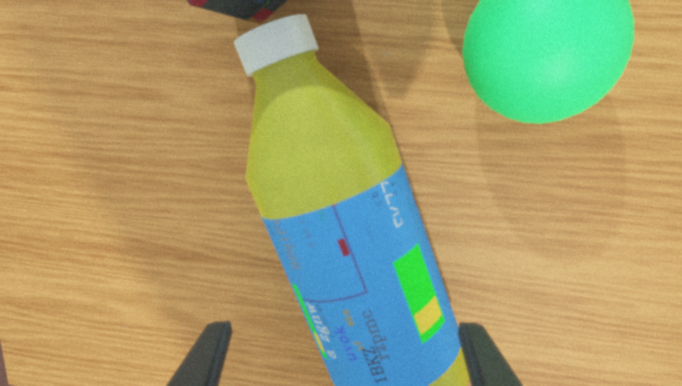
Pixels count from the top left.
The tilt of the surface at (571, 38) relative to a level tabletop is 4 deg.
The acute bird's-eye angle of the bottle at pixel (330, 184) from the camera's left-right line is 70 deg.
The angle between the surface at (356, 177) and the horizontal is 30 deg.
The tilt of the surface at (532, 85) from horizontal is 37 deg.
